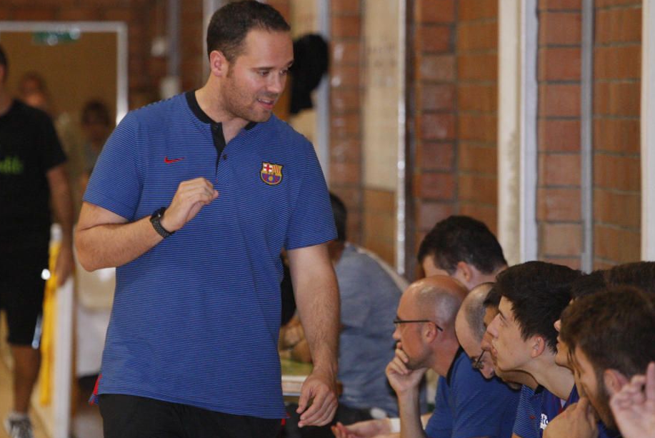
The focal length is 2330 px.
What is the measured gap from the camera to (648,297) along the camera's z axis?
4.21 meters

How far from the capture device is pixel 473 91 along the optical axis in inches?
380

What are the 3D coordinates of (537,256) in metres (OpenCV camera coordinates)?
(0.75, 0.14, 8.36)

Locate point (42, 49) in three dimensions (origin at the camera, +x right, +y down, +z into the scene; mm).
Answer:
(-2749, -1633, 22512)

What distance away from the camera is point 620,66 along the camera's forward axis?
7443 millimetres

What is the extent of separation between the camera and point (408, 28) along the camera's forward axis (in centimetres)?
1054

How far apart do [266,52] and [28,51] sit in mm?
16852

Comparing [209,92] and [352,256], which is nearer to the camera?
[209,92]

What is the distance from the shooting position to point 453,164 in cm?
1021

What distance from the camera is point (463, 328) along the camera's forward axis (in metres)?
6.06

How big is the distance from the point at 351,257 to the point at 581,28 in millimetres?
1207

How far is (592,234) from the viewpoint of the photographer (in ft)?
26.4

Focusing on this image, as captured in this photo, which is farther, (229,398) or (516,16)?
(516,16)

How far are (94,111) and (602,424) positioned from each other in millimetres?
15488

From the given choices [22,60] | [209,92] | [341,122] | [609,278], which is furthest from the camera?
[22,60]

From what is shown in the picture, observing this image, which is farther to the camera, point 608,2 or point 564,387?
point 608,2

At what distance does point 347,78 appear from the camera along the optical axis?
12.8 metres

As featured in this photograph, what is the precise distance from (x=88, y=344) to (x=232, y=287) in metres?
8.08

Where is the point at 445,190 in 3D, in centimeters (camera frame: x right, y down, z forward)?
(52, -13, 1026)

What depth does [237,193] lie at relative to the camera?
5751 mm

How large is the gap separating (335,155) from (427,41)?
302cm

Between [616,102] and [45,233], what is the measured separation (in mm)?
4096

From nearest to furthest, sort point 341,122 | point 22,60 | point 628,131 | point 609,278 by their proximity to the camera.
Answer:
point 609,278 < point 628,131 < point 341,122 < point 22,60
